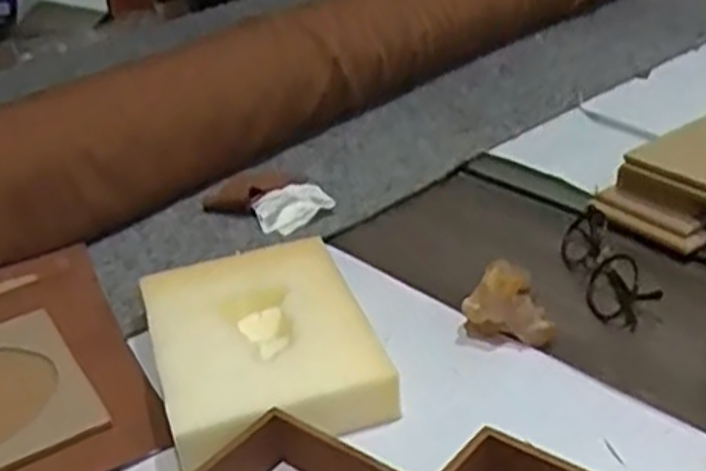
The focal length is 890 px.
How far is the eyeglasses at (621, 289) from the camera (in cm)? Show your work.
Opposite edges: (567, 229), (638, 322)
Physical size ≈ 9.8 cm
Size in the image = √((638 - 567)² + (322 - 229)²) = 117 px
Distance = focal length · physical size / size in the image = 890 · 9.8 / 117 = 74.5 cm
